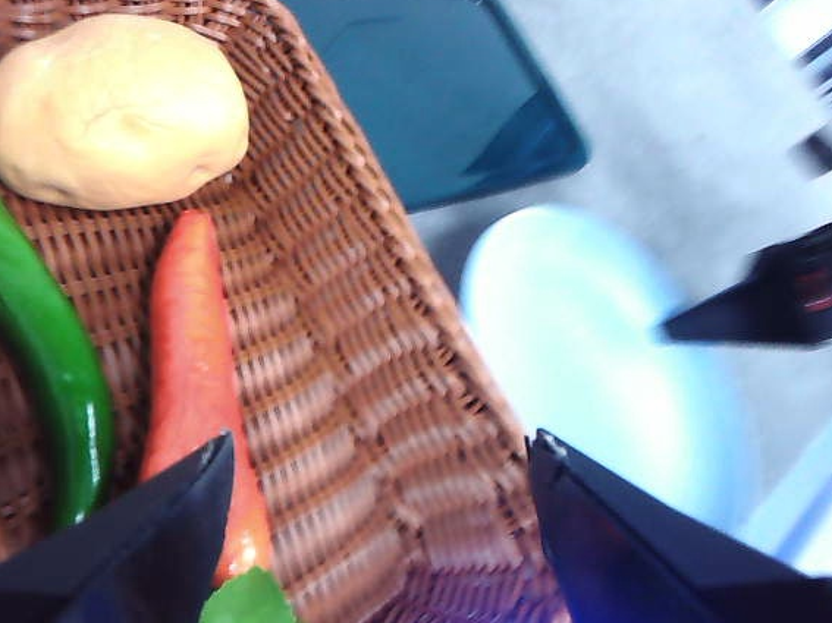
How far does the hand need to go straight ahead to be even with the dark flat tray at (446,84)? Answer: 342 mm.
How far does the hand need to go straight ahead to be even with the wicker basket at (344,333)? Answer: 147 mm.
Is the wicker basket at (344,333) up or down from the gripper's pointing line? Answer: For pointing at the wicker basket at (344,333), the required vertical shift in the end effector's frame is down.
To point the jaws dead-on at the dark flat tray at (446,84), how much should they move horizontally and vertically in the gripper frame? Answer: It's 41 mm right and 63 mm up in the gripper's frame.
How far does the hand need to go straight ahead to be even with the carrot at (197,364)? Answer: 94 mm.
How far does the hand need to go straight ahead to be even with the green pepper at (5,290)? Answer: 82 mm.
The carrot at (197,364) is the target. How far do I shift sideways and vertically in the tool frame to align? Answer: To center the carrot at (197,364) on the tool axis, the gripper moves 64 mm left and 23 mm down.
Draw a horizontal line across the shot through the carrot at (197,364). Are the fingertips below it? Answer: Yes.
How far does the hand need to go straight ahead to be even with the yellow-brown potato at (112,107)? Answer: 114 mm.
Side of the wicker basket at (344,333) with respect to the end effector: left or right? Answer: The wicker basket at (344,333)? left.
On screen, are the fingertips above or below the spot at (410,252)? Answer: The fingertips appear below the spot at (410,252) in the picture.
